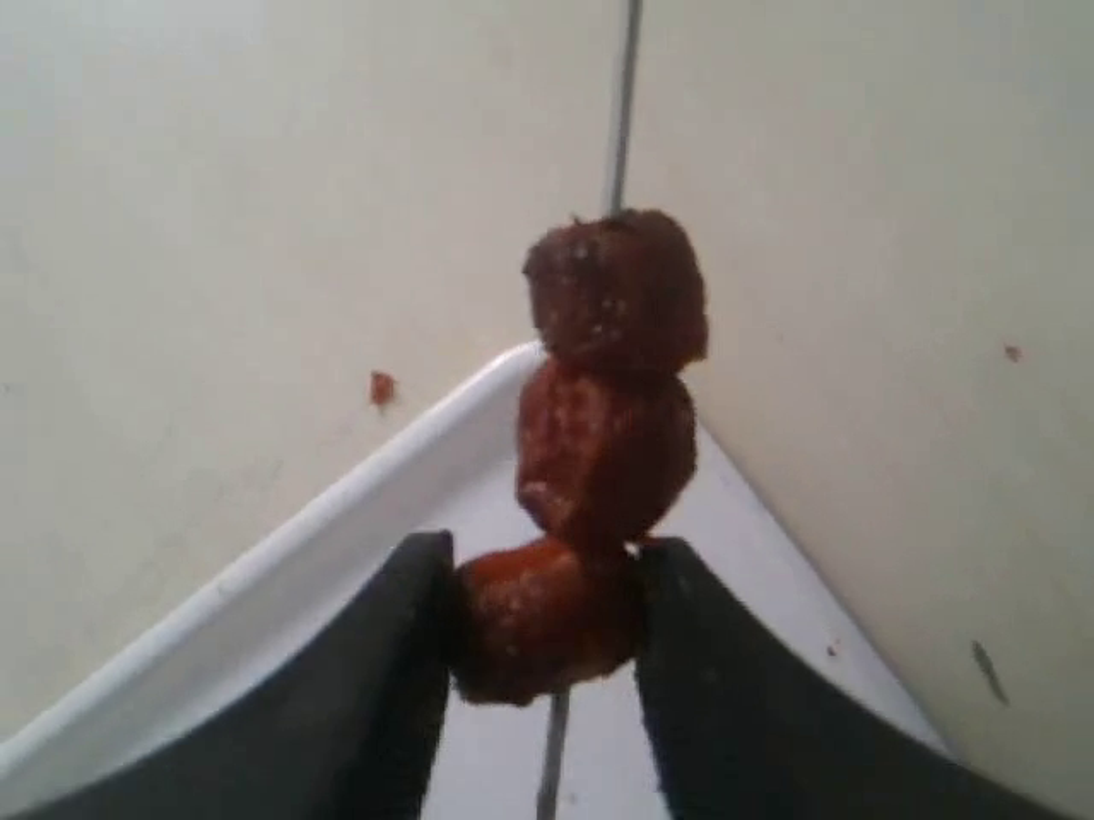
Is the small wrinkled reddish-brown date near (549, 614) under 0.011 m across? -> no
Express, in the camera's frame, the shift needed to bring the small wrinkled reddish-brown date near (549, 614) to the location of the white plastic tray near (441, 477): left/right, up/down, forward/back. Measure in metres. -> 0.026 left, then 0.004 up, then 0.105 forward
